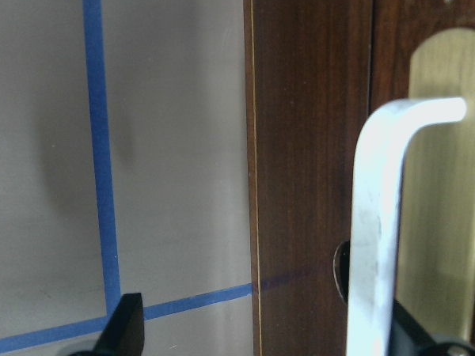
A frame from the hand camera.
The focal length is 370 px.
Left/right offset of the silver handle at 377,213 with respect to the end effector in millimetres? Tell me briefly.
Approximately 32 mm right.
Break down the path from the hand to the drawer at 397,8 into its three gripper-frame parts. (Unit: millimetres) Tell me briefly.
To get to the drawer at 397,8: 56 mm right, 122 mm up and 1 mm back.
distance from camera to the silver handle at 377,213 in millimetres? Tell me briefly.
106 mm from the camera.
